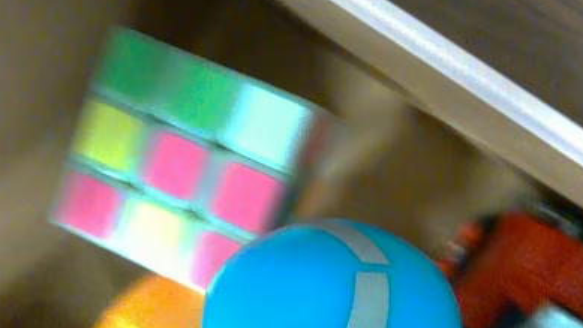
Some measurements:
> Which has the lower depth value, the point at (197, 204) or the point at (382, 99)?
The point at (197, 204).
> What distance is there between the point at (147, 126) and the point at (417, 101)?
About 3.2 inches.
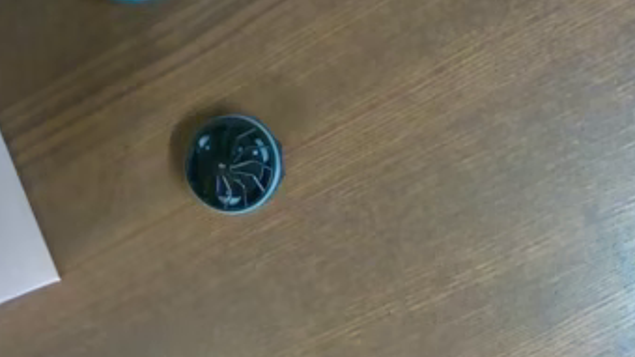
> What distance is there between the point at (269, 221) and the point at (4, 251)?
About 5.8 inches.
